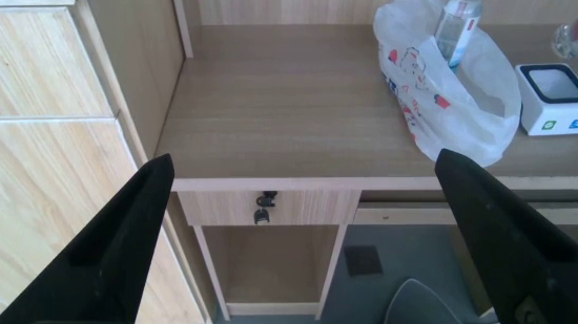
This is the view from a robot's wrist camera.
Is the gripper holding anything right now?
No, nothing between its fingers

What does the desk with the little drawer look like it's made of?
Wood or wood-look board

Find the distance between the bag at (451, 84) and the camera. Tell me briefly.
Roughly 469 mm from the viewpoint.

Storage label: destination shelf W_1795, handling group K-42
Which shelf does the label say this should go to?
The label says it should go to shelf W_1795.

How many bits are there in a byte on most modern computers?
Eight bits

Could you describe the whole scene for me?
Two dark gripper fingers reach in over a light wood-grain desk, with pale panels on the left. On the right side of the desktop are a white plastic bag with a bottle in it and a white device with a dark screen. Below the desktop there is a small drawer with a key in its lock, above an open compartment.

